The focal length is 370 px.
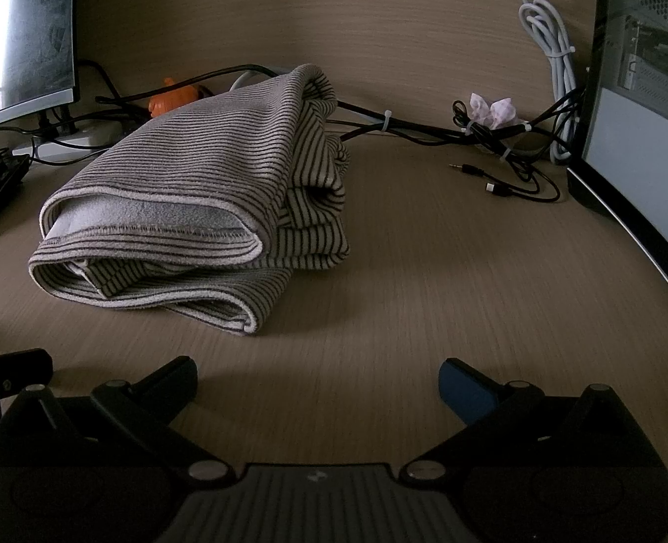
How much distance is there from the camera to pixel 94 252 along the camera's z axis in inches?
5.91

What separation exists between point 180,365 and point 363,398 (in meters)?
0.073

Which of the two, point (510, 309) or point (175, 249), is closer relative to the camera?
point (175, 249)

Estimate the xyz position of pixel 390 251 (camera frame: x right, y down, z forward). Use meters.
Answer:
(0.034, -0.012, 0.222)

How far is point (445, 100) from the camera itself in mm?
362

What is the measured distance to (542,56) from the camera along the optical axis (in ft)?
1.022

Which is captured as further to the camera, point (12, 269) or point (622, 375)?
point (12, 269)

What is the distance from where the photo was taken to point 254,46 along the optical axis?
1.136ft

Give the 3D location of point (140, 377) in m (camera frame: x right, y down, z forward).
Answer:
(-0.085, 0.047, 0.142)

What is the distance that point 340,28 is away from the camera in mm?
329

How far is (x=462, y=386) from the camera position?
114mm

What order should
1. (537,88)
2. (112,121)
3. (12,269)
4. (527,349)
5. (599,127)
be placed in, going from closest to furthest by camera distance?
(527,349) < (12,269) < (599,127) < (537,88) < (112,121)

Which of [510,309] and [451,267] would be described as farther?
[451,267]

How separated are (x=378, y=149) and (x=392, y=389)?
26.8cm

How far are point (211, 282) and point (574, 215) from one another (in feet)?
0.983

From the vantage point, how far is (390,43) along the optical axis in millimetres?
334

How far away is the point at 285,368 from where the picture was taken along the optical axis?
6.02 inches

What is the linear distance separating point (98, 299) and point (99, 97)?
34.5 cm

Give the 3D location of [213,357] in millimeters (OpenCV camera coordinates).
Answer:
(-53, 38, 155)

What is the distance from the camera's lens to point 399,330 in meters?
0.171

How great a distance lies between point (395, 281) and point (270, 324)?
0.237ft

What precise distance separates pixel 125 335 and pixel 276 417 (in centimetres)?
8.9

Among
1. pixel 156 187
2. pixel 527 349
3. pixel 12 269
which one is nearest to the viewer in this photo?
pixel 156 187
